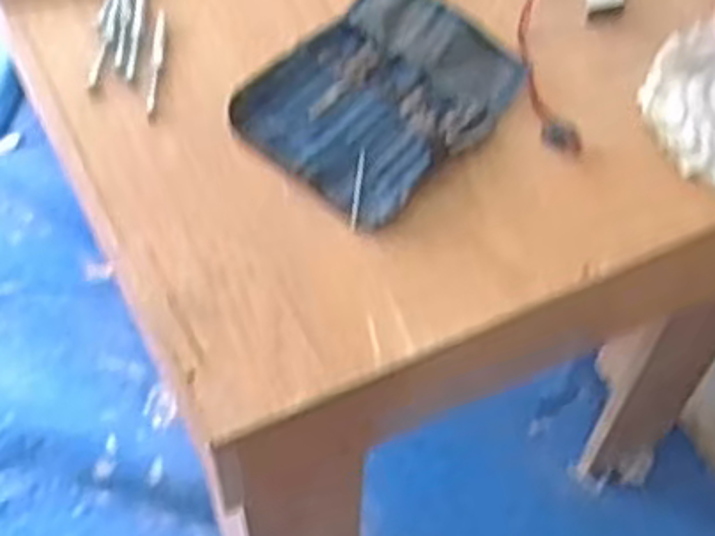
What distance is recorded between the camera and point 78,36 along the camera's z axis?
0.987 metres

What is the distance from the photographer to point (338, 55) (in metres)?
0.978

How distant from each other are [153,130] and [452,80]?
0.250 m

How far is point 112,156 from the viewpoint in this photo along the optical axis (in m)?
0.926

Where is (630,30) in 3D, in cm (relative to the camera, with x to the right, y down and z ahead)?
(23.2, -20.2, 100.9)

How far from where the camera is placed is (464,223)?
2.923 ft

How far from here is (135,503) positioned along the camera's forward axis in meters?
1.431

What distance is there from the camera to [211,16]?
40.10 inches

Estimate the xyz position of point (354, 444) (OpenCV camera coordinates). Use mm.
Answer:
(-4, 164, 1053)

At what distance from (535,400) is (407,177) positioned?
2.207 feet

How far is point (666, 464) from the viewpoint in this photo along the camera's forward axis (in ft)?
4.855

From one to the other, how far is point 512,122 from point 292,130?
0.180 meters

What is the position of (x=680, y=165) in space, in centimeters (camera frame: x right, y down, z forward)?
(25.8, -8.1, 94.3)

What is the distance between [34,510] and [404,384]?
2.066ft

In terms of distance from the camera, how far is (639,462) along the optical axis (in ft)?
4.849

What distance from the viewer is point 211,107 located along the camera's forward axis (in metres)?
0.955
